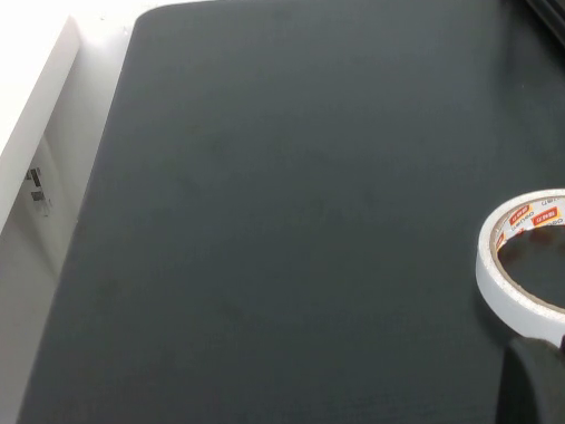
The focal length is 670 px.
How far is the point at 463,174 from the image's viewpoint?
403 mm

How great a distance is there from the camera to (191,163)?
443 millimetres

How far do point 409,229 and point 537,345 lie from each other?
26.7 cm

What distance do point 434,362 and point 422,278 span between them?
5.2 cm

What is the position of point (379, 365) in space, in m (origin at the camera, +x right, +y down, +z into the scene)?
(0.044, 0.069, 0.303)

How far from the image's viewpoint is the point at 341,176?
41.5cm

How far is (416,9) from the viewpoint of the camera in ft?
1.914

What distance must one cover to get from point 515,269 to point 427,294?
4.7 cm

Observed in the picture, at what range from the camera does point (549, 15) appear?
51.4cm

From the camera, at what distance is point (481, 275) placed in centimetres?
32.5

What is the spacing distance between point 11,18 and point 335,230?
43.6 centimetres

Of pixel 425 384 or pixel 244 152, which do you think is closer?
pixel 425 384

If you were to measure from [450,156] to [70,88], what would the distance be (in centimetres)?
43.2

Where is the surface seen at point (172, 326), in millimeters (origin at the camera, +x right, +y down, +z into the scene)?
(-55, 57, 334)

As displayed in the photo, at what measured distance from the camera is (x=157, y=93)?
1.710 ft

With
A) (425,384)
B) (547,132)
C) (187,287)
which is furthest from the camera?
(547,132)

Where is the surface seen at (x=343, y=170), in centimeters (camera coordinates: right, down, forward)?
(3.8, -2.6, 41.9)

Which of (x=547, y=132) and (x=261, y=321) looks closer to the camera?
(x=261, y=321)

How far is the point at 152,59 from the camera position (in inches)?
22.27

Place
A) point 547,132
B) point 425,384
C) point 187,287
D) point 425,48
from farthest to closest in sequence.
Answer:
point 425,48, point 547,132, point 187,287, point 425,384

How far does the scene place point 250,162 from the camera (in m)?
0.437

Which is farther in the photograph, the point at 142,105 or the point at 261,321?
the point at 142,105

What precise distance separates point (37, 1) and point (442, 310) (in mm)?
499
